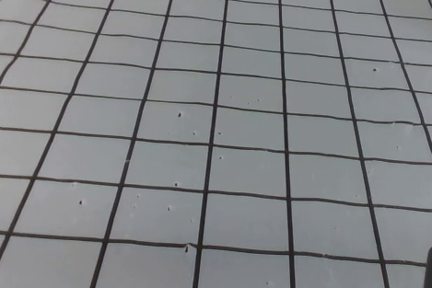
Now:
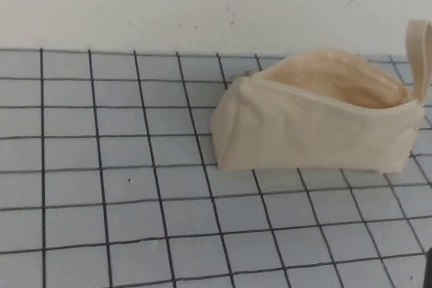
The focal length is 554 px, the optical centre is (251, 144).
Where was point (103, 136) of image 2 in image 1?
[343, 33]
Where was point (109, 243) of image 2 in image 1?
[355, 119]
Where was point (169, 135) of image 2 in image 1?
[416, 40]
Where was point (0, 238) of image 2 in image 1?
[240, 98]
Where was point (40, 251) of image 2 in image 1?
[281, 114]
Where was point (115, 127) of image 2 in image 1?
[355, 27]
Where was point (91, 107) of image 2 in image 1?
[329, 9]
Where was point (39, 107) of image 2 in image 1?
[277, 4]
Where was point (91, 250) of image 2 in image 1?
[336, 122]
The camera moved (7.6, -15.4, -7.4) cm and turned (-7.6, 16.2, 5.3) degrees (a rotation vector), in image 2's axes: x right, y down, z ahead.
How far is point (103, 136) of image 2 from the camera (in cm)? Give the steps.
Same point in image 1: (343, 33)
Lens distortion: small
Without the rotation = (343, 33) rotated by (7.6, -16.2, -5.3) degrees = (171, -47)
Parallax in y = -47 - 136 = -183 px
Pixels from centre = -47 - 144 = -191 px
Depth = (focal length * move down - pixels from centre * move ahead) / parallax = (554 * (-15.4) - (-191) * (-7.4)) / (-183) = (-8531.6 - 1413.4) / (-183) = -9945 / (-183) = 54.3 cm
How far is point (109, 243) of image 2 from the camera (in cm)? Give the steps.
Same point in image 1: (355, 119)
Lens distortion: small
Without the rotation = (355, 119) rotated by (7.6, -16.2, -5.3) degrees = (191, 43)
Parallax in y = 43 - 243 = -200 px
Pixels from centre = 43 - 144 = -101 px
Depth = (focal length * move down - pixels from centre * move ahead) / parallax = (554 * (-15.4) - (-101) * (-7.4)) / (-200) = (-8531.6 - 747.4) / (-200) = -9279 / (-200) = 46.4 cm
